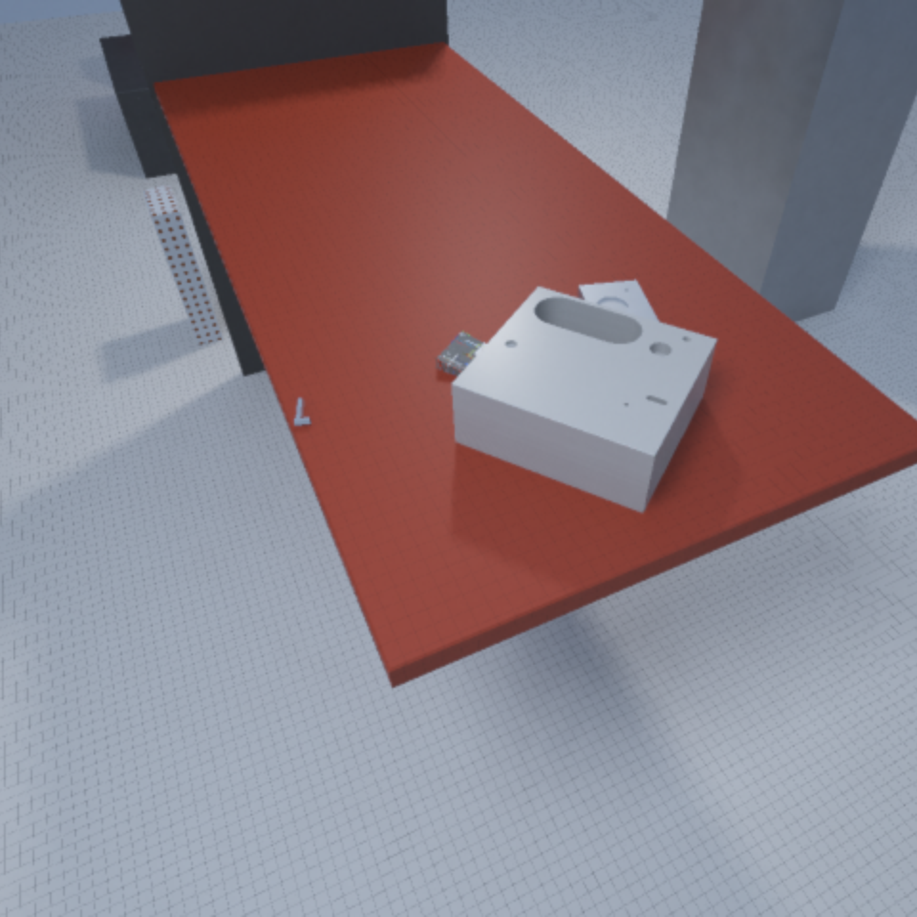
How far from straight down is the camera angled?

roughly 44 degrees

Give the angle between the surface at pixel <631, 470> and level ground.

roughly 90 degrees

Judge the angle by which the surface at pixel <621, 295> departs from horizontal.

roughly 4 degrees

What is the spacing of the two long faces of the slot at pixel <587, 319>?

roughly 5.0 centimeters

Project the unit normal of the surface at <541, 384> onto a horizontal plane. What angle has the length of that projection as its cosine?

roughly 90 degrees

